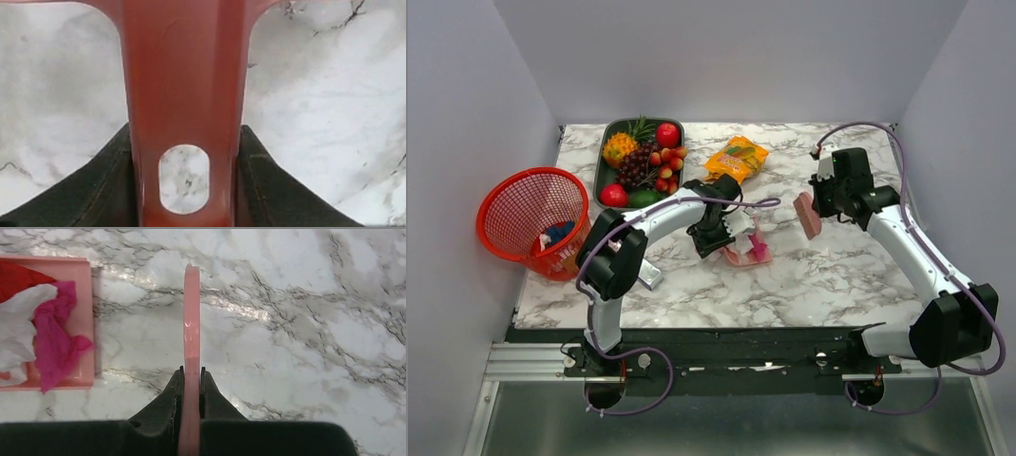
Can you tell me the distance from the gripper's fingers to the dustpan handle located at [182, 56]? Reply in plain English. The distance from the fingertips to the dustpan handle located at [182, 56] is 5.0 cm.
